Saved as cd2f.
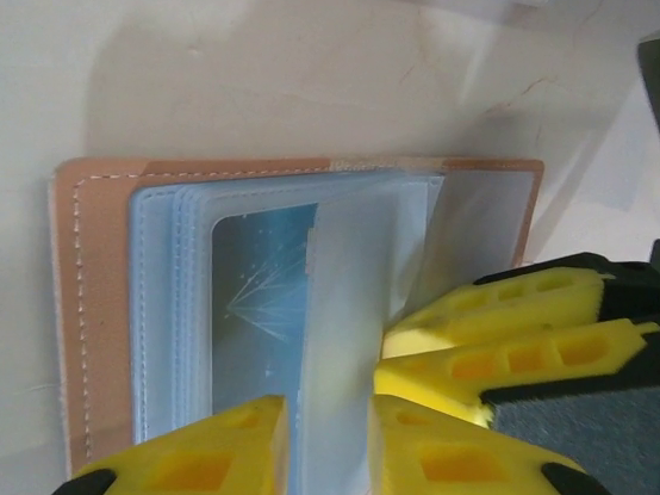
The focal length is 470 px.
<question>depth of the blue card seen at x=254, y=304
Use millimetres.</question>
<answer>Estimated at 101 millimetres.</answer>
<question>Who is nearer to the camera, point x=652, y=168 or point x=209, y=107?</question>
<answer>Point x=209, y=107 is closer.</answer>
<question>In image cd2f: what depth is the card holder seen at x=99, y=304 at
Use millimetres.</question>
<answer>Somewhere near 83 millimetres.</answer>
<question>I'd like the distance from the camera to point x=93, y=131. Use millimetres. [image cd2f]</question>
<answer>Approximately 79 millimetres.</answer>
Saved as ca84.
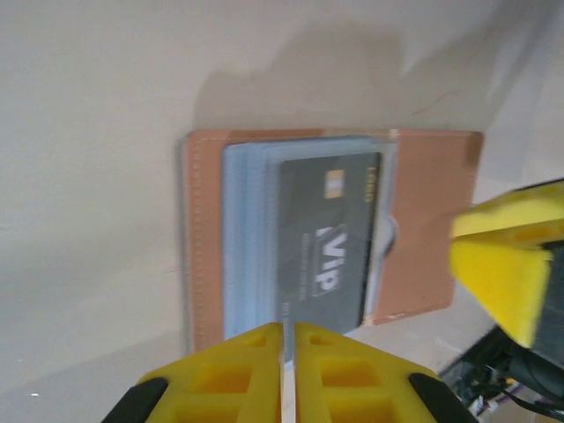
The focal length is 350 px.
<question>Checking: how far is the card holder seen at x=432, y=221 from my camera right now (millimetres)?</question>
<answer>Approximately 185 millimetres.</answer>
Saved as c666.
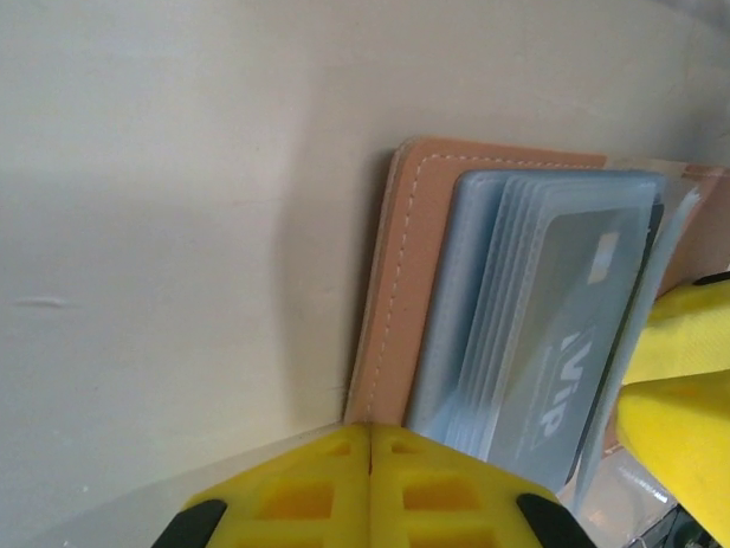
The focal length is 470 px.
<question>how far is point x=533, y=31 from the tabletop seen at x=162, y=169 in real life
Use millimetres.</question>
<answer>They're about 69 millimetres apart.</answer>
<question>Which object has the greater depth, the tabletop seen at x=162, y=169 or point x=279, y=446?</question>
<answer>Point x=279, y=446 is further.</answer>
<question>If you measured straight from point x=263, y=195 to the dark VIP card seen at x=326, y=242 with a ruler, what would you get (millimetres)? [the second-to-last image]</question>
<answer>I'd say 38 millimetres.</answer>
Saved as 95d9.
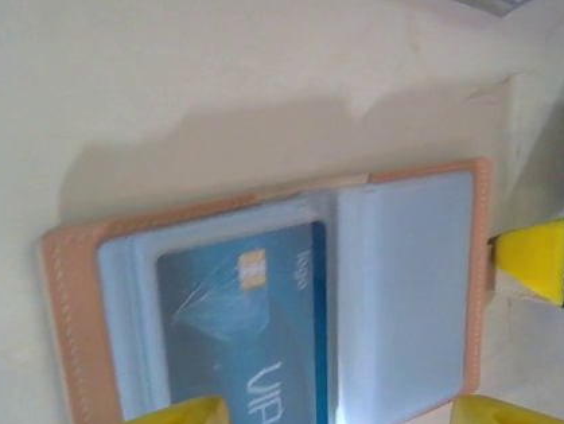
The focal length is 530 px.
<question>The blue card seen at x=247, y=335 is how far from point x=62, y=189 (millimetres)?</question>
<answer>Around 63 millimetres.</answer>
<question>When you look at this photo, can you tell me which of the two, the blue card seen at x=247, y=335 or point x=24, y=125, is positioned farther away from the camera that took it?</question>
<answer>Farther: the blue card seen at x=247, y=335</answer>
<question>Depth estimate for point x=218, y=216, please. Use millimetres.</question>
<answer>Its depth is about 146 millimetres.</answer>
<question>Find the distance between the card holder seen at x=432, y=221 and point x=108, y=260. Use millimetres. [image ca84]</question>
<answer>Estimated: 156 millimetres.</answer>
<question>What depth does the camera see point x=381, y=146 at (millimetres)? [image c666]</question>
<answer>Close to 74 millimetres.</answer>
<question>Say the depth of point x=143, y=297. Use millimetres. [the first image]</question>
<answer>Approximately 86 millimetres.</answer>
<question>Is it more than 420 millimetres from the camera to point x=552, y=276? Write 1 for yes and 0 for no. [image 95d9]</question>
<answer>0</answer>
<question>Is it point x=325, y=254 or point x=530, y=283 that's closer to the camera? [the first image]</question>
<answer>Looks like point x=325, y=254.</answer>
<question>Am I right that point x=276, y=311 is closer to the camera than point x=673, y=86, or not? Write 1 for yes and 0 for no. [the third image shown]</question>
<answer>1</answer>
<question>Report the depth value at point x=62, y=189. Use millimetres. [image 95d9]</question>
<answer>132 millimetres, roughly.</answer>
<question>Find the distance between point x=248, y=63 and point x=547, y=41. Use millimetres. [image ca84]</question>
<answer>Close to 259 millimetres.</answer>
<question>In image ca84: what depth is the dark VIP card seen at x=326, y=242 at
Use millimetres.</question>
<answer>It's roughly 141 millimetres from the lens.</answer>
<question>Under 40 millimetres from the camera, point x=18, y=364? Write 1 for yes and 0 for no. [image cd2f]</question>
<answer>0</answer>
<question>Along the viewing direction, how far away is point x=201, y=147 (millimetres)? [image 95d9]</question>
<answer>About 149 millimetres from the camera.</answer>
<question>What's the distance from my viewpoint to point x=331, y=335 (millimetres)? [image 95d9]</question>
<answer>About 173 millimetres from the camera.</answer>
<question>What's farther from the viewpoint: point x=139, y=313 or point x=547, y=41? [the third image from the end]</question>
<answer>Probably point x=547, y=41.</answer>
